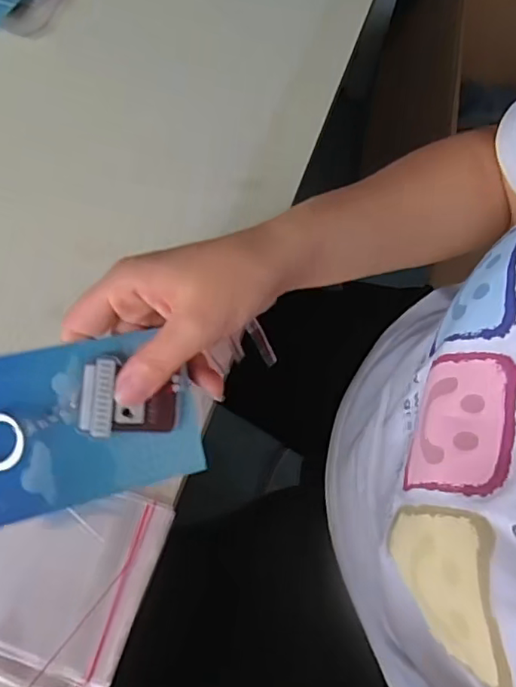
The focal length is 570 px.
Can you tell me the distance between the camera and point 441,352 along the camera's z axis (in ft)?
0.923

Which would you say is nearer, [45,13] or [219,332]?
[219,332]

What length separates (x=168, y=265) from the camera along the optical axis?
0.286 metres

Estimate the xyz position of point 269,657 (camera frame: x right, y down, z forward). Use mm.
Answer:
(11, 290, 582)

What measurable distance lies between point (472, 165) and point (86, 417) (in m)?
0.287

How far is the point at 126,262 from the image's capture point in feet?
0.965

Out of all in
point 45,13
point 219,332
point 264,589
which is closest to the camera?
point 219,332

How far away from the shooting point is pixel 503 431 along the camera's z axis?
244 mm

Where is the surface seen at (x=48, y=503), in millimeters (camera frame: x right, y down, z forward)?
(-101, 74, 288)

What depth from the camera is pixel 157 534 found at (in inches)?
13.76

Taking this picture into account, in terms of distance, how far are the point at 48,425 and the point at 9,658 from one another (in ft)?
0.454

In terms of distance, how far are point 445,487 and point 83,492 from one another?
0.565ft

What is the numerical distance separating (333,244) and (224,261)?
0.076m

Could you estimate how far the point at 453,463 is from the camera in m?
0.253

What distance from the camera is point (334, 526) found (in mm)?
461

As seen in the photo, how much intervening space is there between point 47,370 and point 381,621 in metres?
0.291

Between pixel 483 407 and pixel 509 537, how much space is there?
0.056 metres

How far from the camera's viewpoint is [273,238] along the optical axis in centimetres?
29.9

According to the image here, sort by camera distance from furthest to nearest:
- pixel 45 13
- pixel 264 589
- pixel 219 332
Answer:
pixel 264 589
pixel 45 13
pixel 219 332

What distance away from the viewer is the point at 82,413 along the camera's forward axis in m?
0.293

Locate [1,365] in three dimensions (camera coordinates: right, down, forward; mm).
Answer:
(-126, 8, 284)

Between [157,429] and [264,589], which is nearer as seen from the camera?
[157,429]
